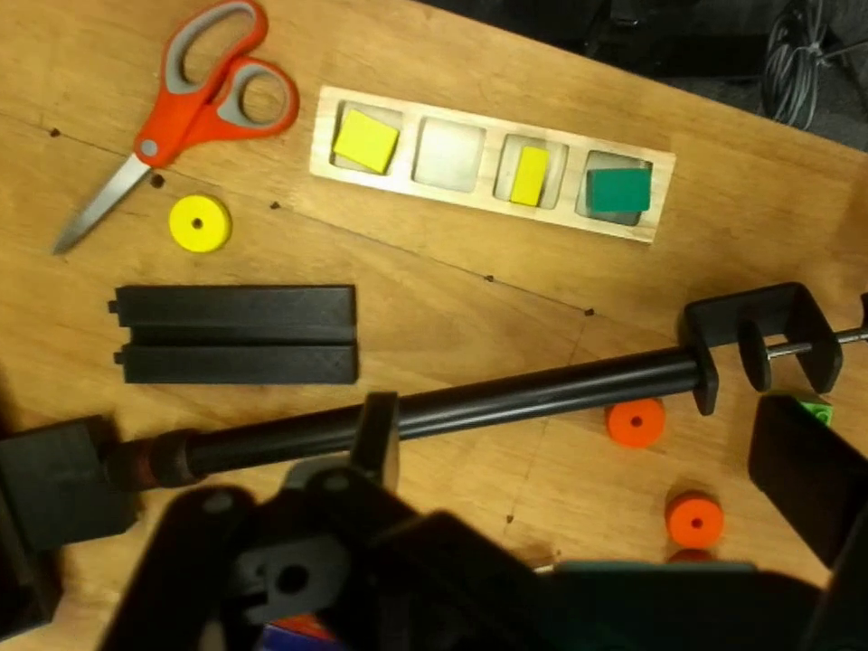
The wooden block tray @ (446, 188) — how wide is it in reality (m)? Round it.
0.05 m.

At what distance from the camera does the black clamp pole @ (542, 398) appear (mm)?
401 mm.

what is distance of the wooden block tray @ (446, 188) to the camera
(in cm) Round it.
41 cm.

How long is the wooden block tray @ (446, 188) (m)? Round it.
0.21 m.

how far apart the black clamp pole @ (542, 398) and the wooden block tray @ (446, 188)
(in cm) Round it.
14 cm.

